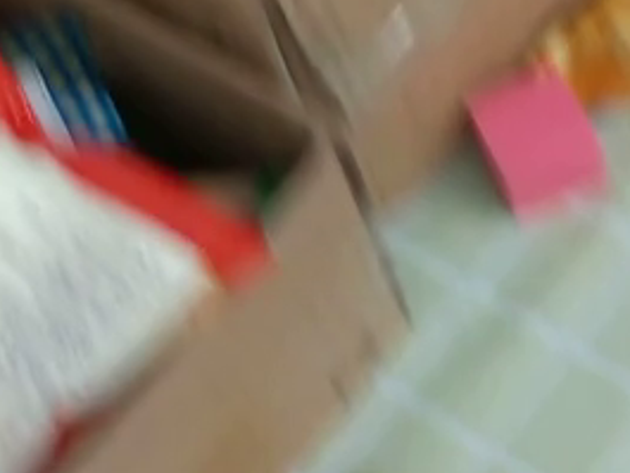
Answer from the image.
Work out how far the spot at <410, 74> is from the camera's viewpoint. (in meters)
0.484 m
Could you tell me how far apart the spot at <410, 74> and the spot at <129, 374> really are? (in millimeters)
163 mm
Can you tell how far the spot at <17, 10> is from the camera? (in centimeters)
48.2 cm
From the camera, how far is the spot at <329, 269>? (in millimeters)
436 mm
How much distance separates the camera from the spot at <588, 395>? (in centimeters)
50.7 cm
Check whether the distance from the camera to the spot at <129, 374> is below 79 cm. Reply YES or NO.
YES
